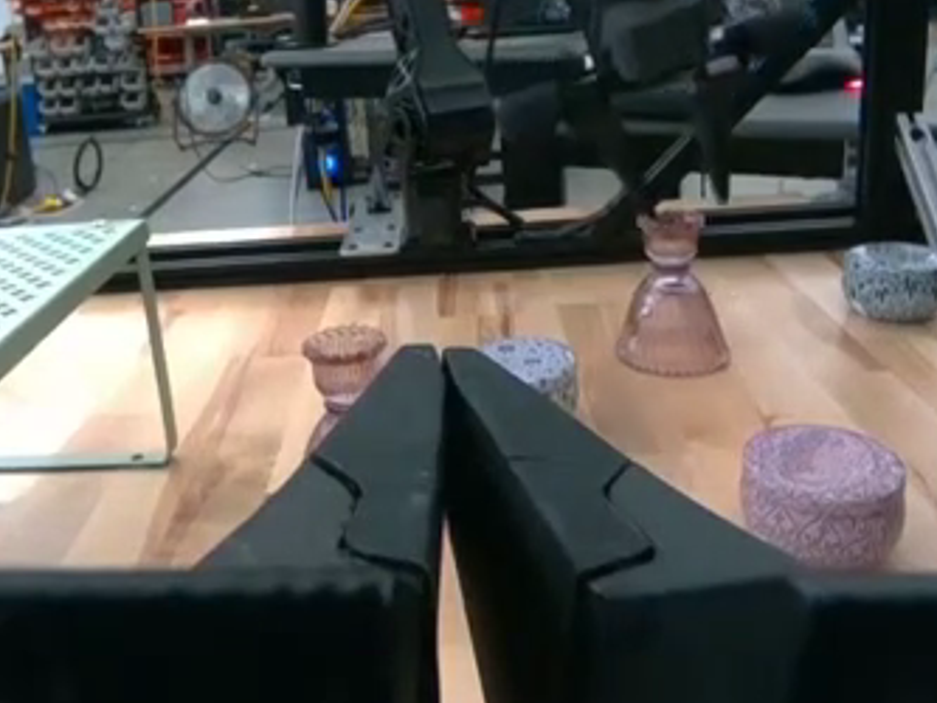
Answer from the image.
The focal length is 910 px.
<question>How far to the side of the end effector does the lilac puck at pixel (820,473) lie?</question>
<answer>18.2 cm to the right.</answer>
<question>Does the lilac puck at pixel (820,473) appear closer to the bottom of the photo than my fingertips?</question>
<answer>Yes.</answer>
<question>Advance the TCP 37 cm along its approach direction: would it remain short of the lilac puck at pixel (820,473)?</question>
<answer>No.</answer>
